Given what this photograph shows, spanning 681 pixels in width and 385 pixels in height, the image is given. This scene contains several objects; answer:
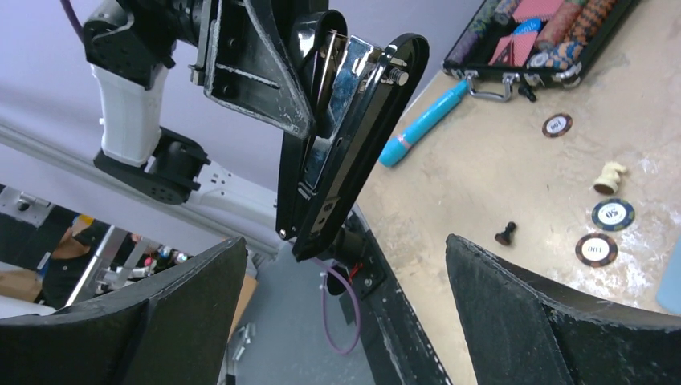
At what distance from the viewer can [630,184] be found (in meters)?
0.39

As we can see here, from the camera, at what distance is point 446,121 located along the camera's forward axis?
69.2 cm

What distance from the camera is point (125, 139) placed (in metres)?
0.43

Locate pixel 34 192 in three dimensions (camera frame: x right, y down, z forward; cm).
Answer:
(-87.6, -1.2, 96.5)

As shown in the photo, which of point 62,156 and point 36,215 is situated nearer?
point 62,156

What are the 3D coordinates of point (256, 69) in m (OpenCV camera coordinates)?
(-0.057, -0.080, 0.218)

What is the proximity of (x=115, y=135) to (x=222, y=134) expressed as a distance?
36.9 cm

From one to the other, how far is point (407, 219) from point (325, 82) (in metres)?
0.48

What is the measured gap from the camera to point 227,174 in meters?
0.56

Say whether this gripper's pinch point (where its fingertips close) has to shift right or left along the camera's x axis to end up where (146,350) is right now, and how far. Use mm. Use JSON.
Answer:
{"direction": "left", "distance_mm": 42}

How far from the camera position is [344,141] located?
0.19 m

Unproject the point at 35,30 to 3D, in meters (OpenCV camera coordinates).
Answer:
(-0.549, -0.294, 0.609)

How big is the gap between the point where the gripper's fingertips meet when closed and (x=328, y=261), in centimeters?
64.7

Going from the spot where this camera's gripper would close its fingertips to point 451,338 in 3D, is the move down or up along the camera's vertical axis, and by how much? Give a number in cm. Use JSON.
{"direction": "down", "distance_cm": 16.6}

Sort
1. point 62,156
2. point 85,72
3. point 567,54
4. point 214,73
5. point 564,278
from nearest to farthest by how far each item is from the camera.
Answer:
point 214,73 < point 564,278 < point 567,54 < point 85,72 < point 62,156

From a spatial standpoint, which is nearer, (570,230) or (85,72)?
(570,230)

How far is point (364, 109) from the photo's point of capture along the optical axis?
0.587 feet

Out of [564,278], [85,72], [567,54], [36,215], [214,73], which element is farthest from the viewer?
[36,215]

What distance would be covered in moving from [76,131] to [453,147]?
0.76 metres

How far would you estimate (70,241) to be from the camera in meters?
1.12

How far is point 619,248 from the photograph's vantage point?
0.37m

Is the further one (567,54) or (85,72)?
(85,72)

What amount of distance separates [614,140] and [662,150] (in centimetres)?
5.1

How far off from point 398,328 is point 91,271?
1060 millimetres

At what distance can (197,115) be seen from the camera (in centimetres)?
75.8

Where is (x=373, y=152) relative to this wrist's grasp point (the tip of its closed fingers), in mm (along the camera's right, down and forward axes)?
(18, -53, 65)

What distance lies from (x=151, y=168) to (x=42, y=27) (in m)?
0.38
